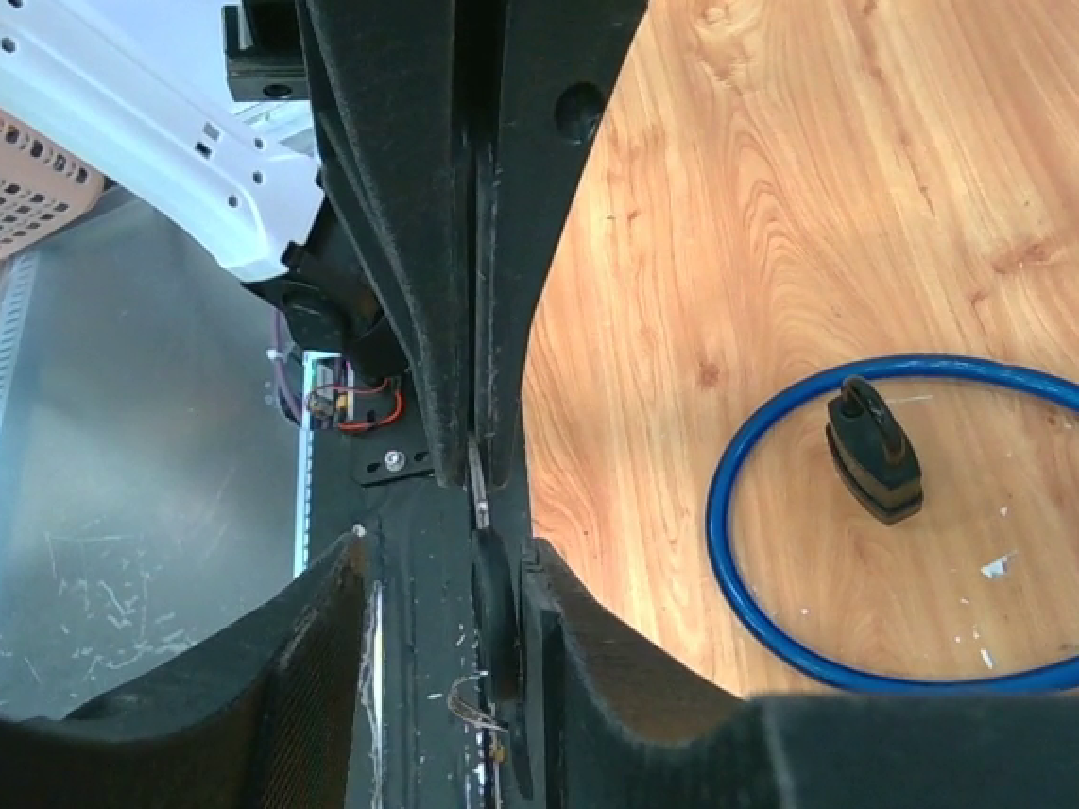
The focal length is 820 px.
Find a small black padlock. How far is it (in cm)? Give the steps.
Location: (872, 452)
Edges: (837, 398), (911, 514)
Apparent span = √((911 - 837)² + (514 - 398)²) = 138 px
True span ≈ 6.6 cm
Depth = focal length × true span / apparent span = 820 × 6.6 / 138 = 39.2 cm
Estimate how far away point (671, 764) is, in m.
0.04
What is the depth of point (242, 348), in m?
0.64
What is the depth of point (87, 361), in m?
0.72
